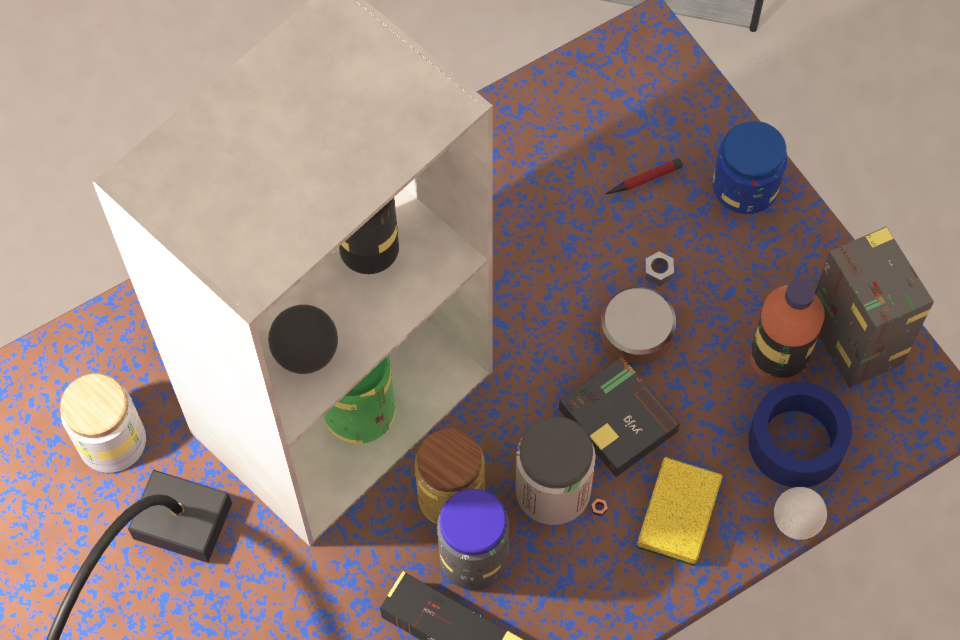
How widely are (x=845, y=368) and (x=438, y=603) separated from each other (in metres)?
0.53

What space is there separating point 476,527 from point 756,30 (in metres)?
1.67

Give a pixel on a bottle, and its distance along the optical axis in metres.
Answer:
(787, 332), 2.046 metres

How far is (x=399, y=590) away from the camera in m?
2.02

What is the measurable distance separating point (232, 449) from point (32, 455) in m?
0.26

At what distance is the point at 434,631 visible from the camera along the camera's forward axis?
1998mm

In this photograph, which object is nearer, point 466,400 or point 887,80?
point 466,400

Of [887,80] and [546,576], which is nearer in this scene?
[546,576]

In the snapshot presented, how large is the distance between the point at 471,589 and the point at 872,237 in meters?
0.57

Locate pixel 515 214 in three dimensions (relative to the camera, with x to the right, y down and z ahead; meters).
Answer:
(0.042, -0.125, 2.249)

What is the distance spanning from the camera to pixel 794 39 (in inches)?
132.27

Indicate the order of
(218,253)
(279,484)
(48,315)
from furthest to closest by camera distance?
(48,315) > (279,484) > (218,253)

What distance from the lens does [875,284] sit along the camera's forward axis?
6.638ft

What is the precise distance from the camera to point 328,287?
6.185ft

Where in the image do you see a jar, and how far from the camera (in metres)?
[750, 167], 2.166 metres

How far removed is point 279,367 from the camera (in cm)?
184.9

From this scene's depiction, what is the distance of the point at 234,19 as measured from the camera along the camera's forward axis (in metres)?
3.38

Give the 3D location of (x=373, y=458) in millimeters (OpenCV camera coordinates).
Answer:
(-118, 154, 2114)

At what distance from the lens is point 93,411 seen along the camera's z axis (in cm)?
202.2
